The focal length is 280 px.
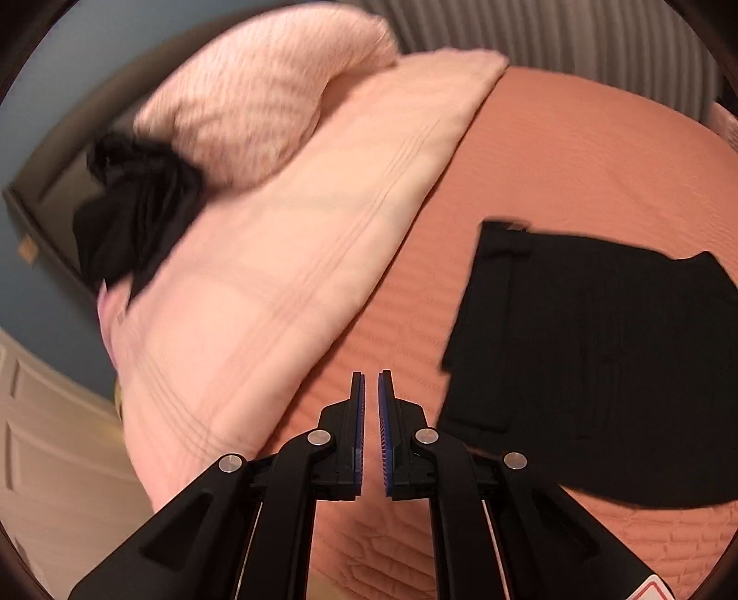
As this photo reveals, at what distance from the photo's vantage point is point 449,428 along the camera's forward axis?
211 millimetres

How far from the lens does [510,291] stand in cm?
24.2

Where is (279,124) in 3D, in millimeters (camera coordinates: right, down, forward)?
(-191, -389, 487)

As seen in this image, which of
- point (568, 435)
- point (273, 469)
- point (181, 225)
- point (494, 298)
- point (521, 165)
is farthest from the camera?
point (181, 225)

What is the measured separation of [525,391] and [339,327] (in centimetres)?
17.3

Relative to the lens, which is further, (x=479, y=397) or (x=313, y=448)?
(x=479, y=397)

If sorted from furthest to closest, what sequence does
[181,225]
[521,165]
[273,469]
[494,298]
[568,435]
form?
[181,225] → [521,165] → [494,298] → [568,435] → [273,469]

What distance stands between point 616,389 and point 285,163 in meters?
0.602

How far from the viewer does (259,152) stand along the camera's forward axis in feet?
1.604

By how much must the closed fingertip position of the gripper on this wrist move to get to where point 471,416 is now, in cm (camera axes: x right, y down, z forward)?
(7.6, 4.4, 7.7)

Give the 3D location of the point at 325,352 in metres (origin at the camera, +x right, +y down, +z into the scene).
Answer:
(-0.045, 0.037, 0.280)

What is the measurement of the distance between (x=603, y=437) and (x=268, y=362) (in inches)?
11.31

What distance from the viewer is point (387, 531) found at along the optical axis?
7.10 inches

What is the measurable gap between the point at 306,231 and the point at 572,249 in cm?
29.8

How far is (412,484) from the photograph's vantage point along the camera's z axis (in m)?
0.069

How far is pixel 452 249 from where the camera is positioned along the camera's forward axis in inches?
12.00

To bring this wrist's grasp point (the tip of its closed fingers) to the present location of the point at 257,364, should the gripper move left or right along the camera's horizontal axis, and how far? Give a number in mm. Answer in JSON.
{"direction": "left", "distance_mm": 103}

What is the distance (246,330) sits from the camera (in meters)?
0.270

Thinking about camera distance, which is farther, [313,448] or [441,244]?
[441,244]

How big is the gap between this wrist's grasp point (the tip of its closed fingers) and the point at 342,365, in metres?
0.141

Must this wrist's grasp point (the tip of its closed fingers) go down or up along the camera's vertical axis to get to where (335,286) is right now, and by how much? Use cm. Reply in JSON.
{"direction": "up", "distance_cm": 6.1}

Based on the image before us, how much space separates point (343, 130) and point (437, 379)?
1.632ft

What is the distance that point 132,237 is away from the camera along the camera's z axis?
0.488 meters

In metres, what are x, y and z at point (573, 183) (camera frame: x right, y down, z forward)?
(0.283, -0.184, 0.310)

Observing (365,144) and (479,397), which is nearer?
(479,397)

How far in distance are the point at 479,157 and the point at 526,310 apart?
0.293 metres

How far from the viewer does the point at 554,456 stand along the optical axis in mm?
169
